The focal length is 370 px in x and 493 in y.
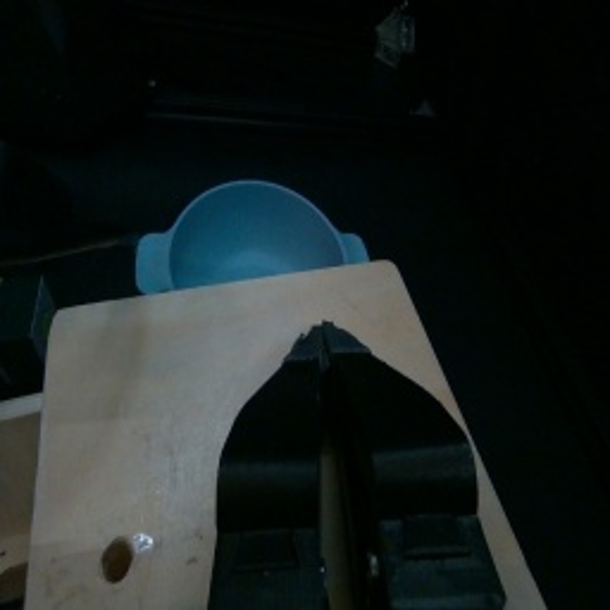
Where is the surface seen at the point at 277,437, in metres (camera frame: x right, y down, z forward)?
(-0.006, 0.021, 0.079)

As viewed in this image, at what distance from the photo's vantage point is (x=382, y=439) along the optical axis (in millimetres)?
78

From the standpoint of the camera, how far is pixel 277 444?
77 millimetres

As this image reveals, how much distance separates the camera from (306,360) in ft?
0.366

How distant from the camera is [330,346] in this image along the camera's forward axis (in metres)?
0.123

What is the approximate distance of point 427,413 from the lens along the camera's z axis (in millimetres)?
85

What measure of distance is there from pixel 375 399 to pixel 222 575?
0.045 meters

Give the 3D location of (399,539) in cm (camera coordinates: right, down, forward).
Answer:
(1.8, 3.3, 7.0)

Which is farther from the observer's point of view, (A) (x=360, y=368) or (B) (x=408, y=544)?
(A) (x=360, y=368)

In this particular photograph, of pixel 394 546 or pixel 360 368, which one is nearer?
pixel 394 546

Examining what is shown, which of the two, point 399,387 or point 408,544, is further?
point 399,387

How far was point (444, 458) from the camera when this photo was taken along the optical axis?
0.073 m

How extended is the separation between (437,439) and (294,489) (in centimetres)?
3.0

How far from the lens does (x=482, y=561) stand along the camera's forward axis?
6.7cm

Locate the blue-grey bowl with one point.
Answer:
(249, 239)

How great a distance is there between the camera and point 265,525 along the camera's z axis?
2.78 inches
